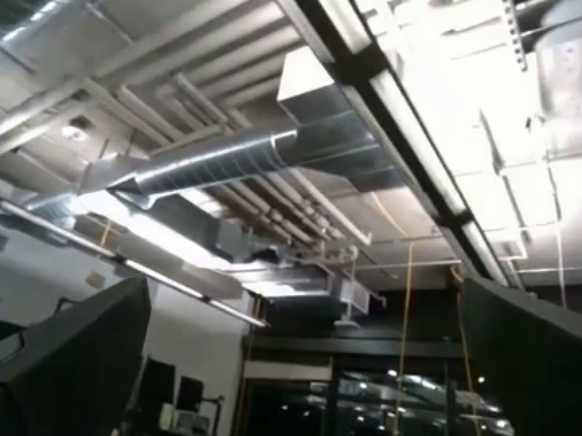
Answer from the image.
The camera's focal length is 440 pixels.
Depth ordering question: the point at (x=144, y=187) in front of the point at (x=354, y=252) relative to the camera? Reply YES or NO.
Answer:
YES
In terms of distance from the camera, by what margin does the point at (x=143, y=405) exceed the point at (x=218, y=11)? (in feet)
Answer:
about 7.0 ft
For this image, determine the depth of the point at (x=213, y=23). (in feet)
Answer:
about 7.4 ft
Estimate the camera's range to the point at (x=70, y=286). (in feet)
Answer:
about 16.6 ft
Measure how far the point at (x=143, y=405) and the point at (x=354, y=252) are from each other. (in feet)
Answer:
about 8.7 ft
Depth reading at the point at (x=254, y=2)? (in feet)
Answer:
about 6.9 ft
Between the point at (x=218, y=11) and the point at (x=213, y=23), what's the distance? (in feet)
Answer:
about 0.4 ft
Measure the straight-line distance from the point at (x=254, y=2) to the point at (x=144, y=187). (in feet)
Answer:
about 5.2 ft
